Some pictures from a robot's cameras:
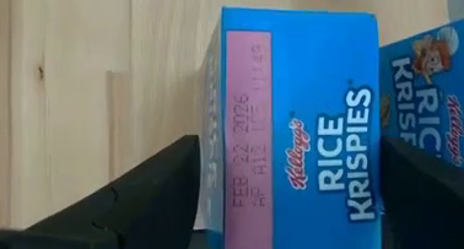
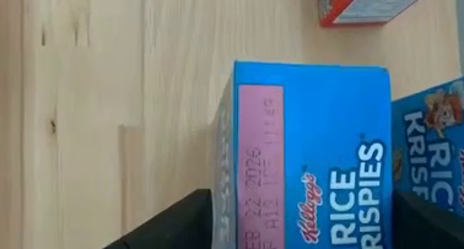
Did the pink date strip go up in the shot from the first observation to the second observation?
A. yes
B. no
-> B.
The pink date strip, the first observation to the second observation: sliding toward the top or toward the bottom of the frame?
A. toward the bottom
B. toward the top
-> A.
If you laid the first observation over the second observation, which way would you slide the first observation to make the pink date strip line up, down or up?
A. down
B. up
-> A.
